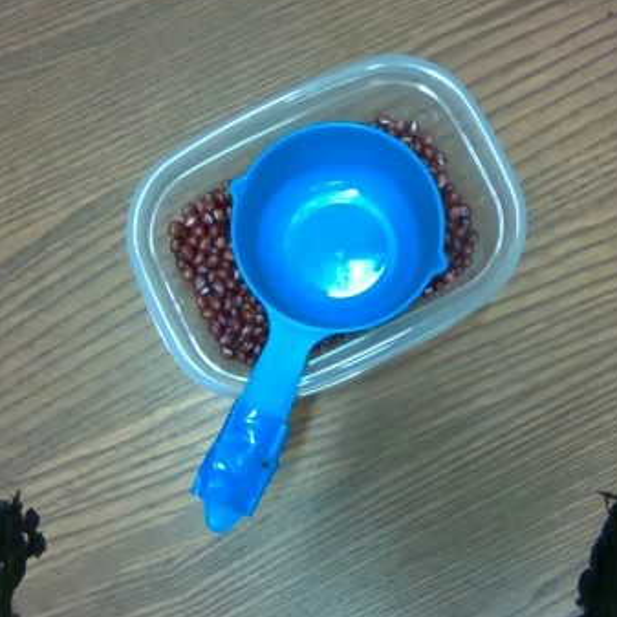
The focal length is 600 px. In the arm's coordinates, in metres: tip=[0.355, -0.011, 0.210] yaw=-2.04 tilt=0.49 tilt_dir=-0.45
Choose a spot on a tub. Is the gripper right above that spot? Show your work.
Tub: pixel (495, 173)
Going straight down, the gripper lands at: (322, 407)
Offset right in the picture ≈ 0.072 m
Offset up in the picture ≈ 0.104 m
Picture right, in the arm's axes = (cos(yaw), sin(yaw)) = (cos(-2.04), sin(-2.04)) = (-0.452, -0.892)
Picture up, in the arm's axes = (-sin(yaw), cos(yaw)) = (0.892, -0.452)
Move = offset right × picture right + offset up × picture up = 0.072 × (-0.452, -0.892) + 0.104 × (0.892, -0.452) = (0.060, -0.111) m
Goal = tip + move = (0.355, -0.011) + (0.060, -0.111) = (0.415, -0.122) m
Length of the move = √(0.060² + (-0.111)²) = 0.126 m
Lined up (within 0.02 m)? 0.126 ≥ 0.02, so no
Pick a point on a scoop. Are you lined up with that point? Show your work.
Scoop: pixel (339, 227)
Going straight down, the gripper lands at: (322, 407)
Offset right in the picture ≈ 0.008 m
Offset up in the picture ≈ 0.085 m
Picture right, in the arm's axes = (cos(yaw), sin(yaw)) = (cos(-2.04), sin(-2.04)) = (-0.452, -0.892)
Picture up, in the arm's axes = (-sin(yaw), cos(yaw)) = (0.892, -0.452)
Move = offset right × picture right + offset up × picture up = 0.008 × (-0.452, -0.892) + 0.085 × (0.892, -0.452) = (0.072, -0.046) m
Goal = tip + move = (0.355, -0.011) + (0.072, -0.046) = (0.427, -0.057) m
Length of the move = √(0.072² + (-0.046)²) = 0.085 m
Lined up (within 0.02 m)? 0.085 ≥ 0.02, so no
